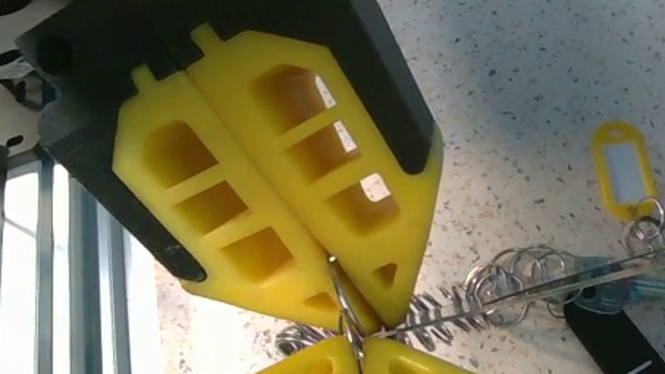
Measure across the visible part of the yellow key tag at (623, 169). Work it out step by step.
Actual size ≈ 2.3 cm
Endpoints: (599, 175), (649, 164)
Apparent size = √((649 - 599)² + (175 - 164)²) = 51 px
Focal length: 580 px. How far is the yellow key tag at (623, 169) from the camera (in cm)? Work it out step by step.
Depth = focal length · actual size / apparent size = 580 · 2.3 / 51 = 26.2 cm
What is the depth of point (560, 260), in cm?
24.7
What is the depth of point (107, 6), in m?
0.084
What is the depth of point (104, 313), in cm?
28.1
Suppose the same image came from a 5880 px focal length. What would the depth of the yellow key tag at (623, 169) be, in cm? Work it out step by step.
Depth = focal length · actual size / apparent size = 5880 · 2.3 / 51 = 265.2 cm
